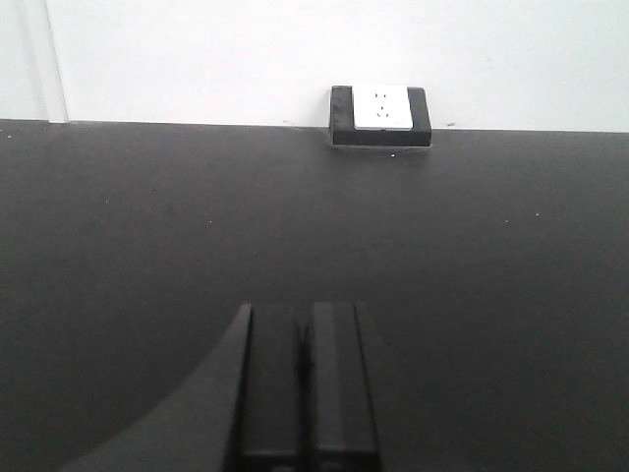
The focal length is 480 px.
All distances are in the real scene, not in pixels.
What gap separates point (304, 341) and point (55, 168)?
60.7 centimetres

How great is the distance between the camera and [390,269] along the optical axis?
43.6cm

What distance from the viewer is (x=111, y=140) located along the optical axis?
709mm

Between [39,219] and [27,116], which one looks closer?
[39,219]

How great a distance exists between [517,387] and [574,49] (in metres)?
0.632

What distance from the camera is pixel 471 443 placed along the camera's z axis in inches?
11.06

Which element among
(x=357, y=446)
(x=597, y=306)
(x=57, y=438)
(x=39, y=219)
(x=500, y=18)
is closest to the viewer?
(x=357, y=446)

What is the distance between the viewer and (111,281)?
40.8cm

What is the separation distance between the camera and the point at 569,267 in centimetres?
45.0

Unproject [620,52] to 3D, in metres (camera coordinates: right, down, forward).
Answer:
(0.492, -0.254, 0.755)

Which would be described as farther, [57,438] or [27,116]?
[27,116]

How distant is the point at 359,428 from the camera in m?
0.077

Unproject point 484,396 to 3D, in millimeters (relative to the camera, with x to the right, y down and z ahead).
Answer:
(115, 115, 312)

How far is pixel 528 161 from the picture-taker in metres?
0.687

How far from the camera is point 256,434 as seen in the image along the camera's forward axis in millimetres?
79

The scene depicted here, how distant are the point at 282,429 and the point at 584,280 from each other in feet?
1.424

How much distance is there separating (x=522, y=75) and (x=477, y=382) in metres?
0.602

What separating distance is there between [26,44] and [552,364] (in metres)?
0.779

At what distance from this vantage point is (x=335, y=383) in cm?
8.7

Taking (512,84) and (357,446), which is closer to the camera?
(357,446)

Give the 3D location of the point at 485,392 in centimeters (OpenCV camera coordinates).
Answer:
(11.7, 11.3, 31.4)

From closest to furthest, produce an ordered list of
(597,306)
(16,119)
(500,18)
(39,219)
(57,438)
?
(57,438), (597,306), (39,219), (500,18), (16,119)

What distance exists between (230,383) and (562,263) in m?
0.451
